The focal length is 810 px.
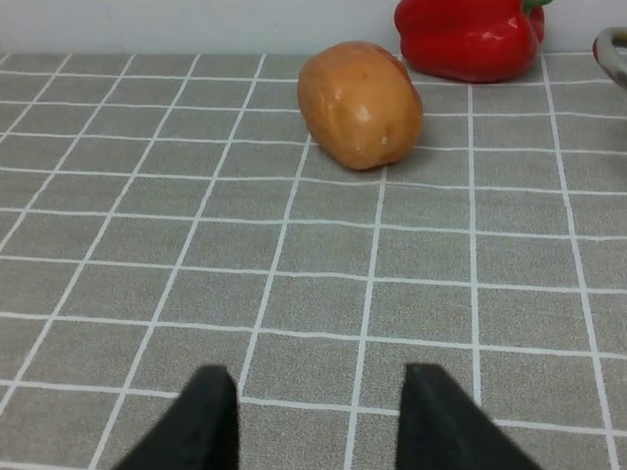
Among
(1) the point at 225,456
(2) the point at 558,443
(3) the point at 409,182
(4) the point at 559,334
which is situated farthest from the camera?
(3) the point at 409,182

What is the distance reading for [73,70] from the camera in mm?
541

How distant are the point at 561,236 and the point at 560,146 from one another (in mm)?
83

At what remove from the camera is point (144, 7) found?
0.56 meters

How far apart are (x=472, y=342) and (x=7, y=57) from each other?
39.8 centimetres

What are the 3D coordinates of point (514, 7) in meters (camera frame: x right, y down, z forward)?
(0.117, -0.133, 0.475)

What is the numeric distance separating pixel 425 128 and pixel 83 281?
8.29 inches

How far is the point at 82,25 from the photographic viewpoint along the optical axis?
569 mm

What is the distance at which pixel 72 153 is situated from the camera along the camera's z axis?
1.491ft

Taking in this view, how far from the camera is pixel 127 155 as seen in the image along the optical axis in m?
0.45

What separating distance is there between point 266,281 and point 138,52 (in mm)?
284

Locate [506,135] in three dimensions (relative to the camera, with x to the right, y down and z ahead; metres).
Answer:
(0.107, -0.056, 0.453)

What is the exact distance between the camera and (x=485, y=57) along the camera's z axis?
19.13 inches

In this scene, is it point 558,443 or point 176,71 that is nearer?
point 558,443

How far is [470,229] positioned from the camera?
386 mm

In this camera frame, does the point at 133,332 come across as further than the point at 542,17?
No

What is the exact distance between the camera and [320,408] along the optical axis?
30.2 cm

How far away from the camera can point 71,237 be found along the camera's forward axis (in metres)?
0.39

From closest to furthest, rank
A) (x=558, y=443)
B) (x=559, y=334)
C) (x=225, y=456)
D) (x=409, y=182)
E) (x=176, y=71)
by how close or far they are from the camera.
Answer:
(x=225, y=456)
(x=558, y=443)
(x=559, y=334)
(x=409, y=182)
(x=176, y=71)

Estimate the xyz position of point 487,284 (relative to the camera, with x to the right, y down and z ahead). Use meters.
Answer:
(0.075, 0.021, 0.354)

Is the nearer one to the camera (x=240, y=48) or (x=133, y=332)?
(x=133, y=332)

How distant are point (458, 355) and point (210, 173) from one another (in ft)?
0.58

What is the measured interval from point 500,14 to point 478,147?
3.52 inches
